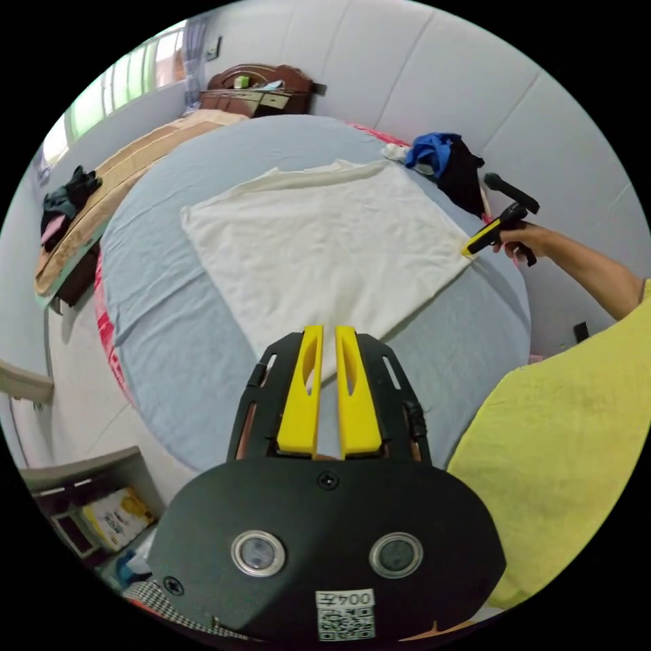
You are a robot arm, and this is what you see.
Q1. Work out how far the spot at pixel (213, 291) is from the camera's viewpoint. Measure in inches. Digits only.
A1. 10.5

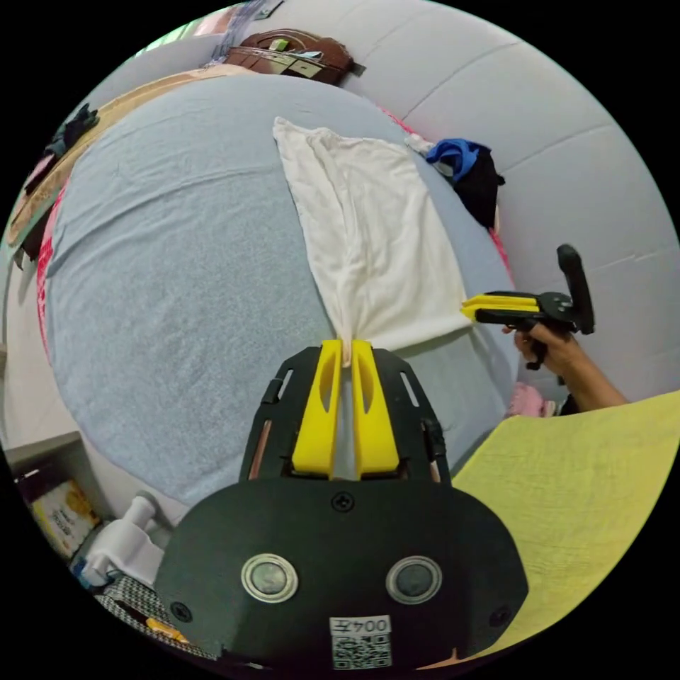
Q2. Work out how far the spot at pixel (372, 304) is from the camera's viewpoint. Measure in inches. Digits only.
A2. 9.0

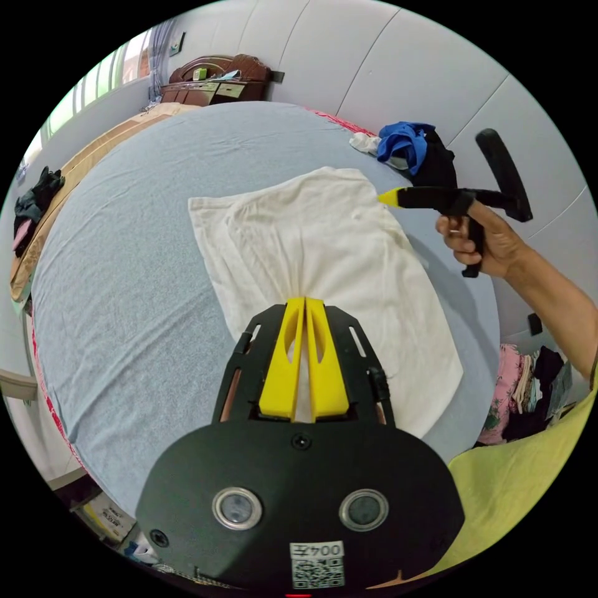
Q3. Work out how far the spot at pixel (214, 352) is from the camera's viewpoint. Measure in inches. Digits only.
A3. 6.7

